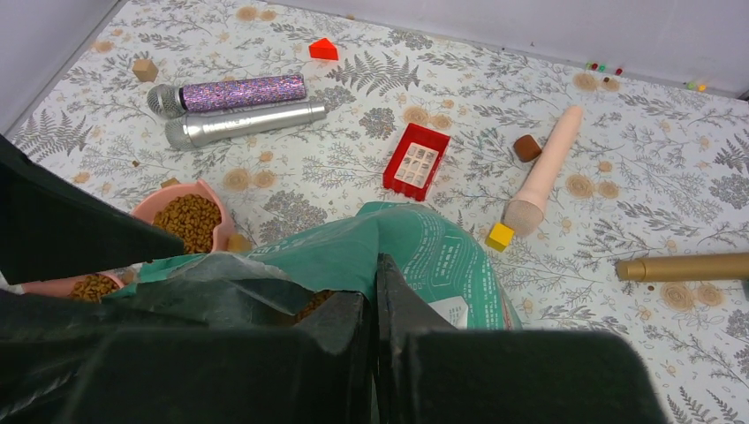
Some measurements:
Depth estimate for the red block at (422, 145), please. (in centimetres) 57.4 centimetres
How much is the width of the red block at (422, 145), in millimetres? 64 millimetres
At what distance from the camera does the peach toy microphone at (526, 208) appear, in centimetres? 48.6 centimetres
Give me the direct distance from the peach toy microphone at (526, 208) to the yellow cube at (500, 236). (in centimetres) 4.9 centimetres
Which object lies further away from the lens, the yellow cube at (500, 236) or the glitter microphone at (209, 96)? the glitter microphone
